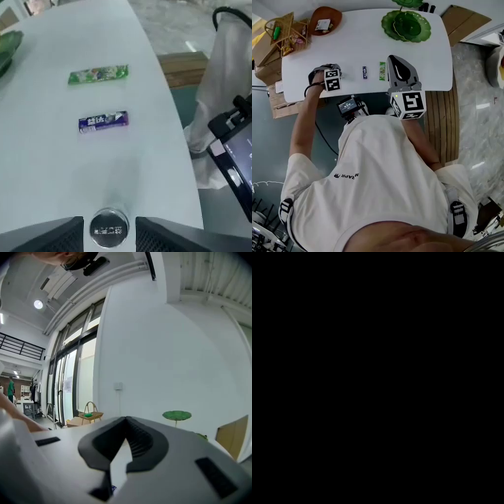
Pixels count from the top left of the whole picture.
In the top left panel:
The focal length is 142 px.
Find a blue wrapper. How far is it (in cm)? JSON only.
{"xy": [103, 121], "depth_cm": 21.0}
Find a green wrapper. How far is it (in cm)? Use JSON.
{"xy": [97, 74], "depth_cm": 24.5}
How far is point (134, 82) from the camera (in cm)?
23.7
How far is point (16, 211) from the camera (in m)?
0.193
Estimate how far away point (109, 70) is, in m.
0.243
